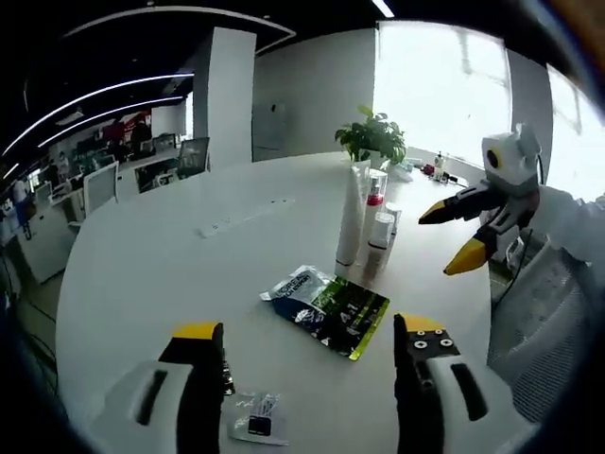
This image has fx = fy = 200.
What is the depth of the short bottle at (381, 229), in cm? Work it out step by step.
Real size ≈ 4.9 cm
Endpoints: (376, 248), (386, 213)
Apparent size = √((386 − 376)² + (248 − 213)²) = 36 px
Distance from the camera = focal length × real size / apparent size = 200 × 4.9 / 36 = 27.2 cm
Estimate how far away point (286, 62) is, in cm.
252.6
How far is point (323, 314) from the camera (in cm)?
25.1
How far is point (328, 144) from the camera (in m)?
2.690
